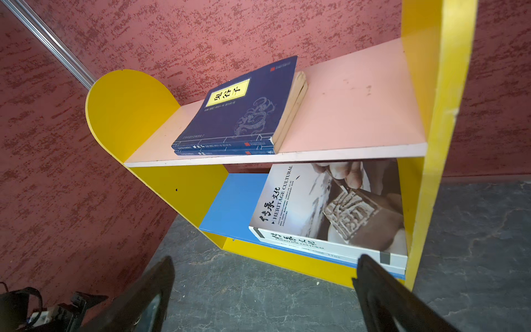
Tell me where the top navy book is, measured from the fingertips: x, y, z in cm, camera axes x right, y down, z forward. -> (-3.4, -10.4, 15.0)
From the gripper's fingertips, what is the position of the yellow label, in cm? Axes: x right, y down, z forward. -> (-4.3, -15.3, 19.5)
